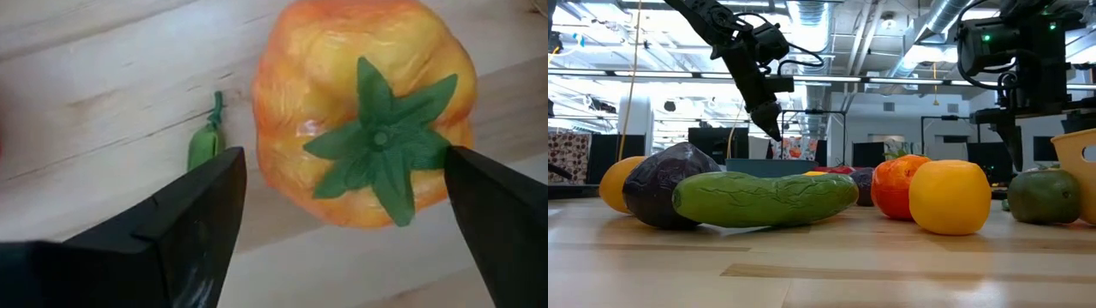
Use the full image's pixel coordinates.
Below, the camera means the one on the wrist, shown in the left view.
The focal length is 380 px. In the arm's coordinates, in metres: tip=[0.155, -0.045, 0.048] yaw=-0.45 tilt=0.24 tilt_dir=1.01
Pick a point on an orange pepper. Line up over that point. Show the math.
Orange pepper: pixel (367, 108)
Going straight down, the gripper lands at: (349, 164)
Error right in the picture: about 0.004 m
Error up in the picture: about 0.016 m
Picture right, in the arm's axes = (cos(yaw), sin(yaw)) = (cos(-0.45), sin(-0.45)) = (0.900, -0.435)
Picture up, in the arm's axes = (-sin(yaw), cos(yaw)) = (0.435, 0.900)
Move = error right * picture right + error up * picture up = 0.004 * (0.900, -0.435) + 0.016 * (0.435, 0.900) = (0.011, 0.013) m
New position = tip + move = (0.155, -0.045) + (0.011, 0.013) = (0.166, -0.032) m
Distance to move = sqrt(0.011^2 + 0.013^2) = 0.017 m
Lined up already (within 0.02 m)? 0.017 < 0.02, so yes
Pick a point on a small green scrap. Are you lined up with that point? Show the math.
Small green scrap: pixel (203, 143)
Going straight down, the gripper lands at: (349, 164)
Error right in the picture: about -0.056 m
Error up in the picture: about -0.007 m (measured in the arm's xy plane; from this camera angle, the point appears above the landing spot)
Picture right, in the arm's axes = (cos(yaw), sin(yaw)) = (cos(-0.45), sin(-0.45)) = (0.900, -0.435)
Picture up, in the arm's axes = (-sin(yaw), cos(yaw)) = (0.435, 0.900)
Move = error right * picture right + error up * picture up = -0.056 * (0.900, -0.435) + (-0.007) * (0.435, 0.900) = (-0.053, 0.018) m
New position = tip + move = (0.155, -0.045) + (-0.053, 0.018) = (0.102, -0.027) m
Distance to move = sqrt((-0.053)^2 + 0.018^2) = 0.056 m
Lined up (within 0.02 m)? 0.056 >= 0.02, so no
